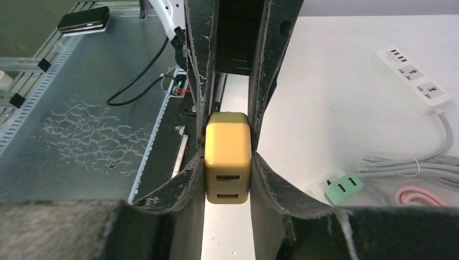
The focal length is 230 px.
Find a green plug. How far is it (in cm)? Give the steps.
Position in the image: (345, 188)
Edges: (327, 198), (359, 179)
Size in the image = √((359 - 327)² + (198 - 179)²) = 37 px
Real size ≈ 5.3 cm
Depth = focal length · real size / size in the image = 230 · 5.3 / 37 = 32.9 cm
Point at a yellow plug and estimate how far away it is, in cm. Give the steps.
Position in the image: (228, 150)
Edges: (228, 112), (228, 203)
Size in the image = 203 - 112 = 91 px
Real size ≈ 5.4 cm
Depth = focal length · real size / size in the image = 230 · 5.4 / 91 = 13.6 cm
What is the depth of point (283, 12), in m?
0.135
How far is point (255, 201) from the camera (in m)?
0.106
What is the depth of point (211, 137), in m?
0.132
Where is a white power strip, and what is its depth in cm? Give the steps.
Position in the image: (419, 90)
Edges: (376, 52), (438, 106)
Size in the image = √((438 - 376)² + (106 - 52)²) = 82 px
Real size ≈ 15.6 cm
Depth = focal length · real size / size in the image = 230 · 15.6 / 82 = 43.8 cm
